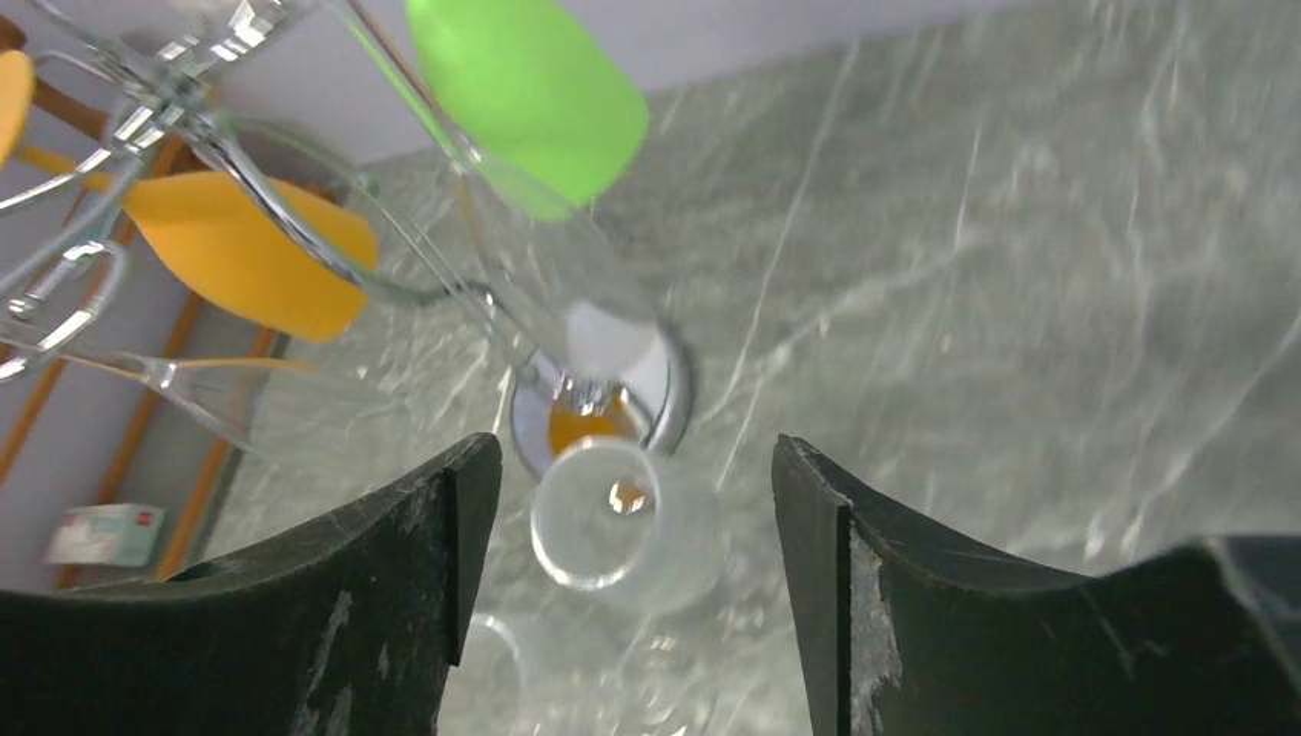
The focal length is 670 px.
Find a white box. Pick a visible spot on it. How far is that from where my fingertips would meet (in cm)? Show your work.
Where the fingertips would meet: at (636, 448), depth ~ 14.9 cm
White box: at (106, 535), depth ~ 62.1 cm
Forward = object depth - fingertip depth = 62.1 - 14.9 = 47.2 cm
Right of the fingertips ~ -51.9 cm
Down from the fingertips ~ 14.3 cm
Distance = sqrt(forward**2 + right**2 + down**2) = sqrt(47.2**2 + (-51.9)**2 + 14.3**2) = 71.6 cm
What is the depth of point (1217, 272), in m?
0.356
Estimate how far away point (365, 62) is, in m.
0.632
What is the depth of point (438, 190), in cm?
69.4
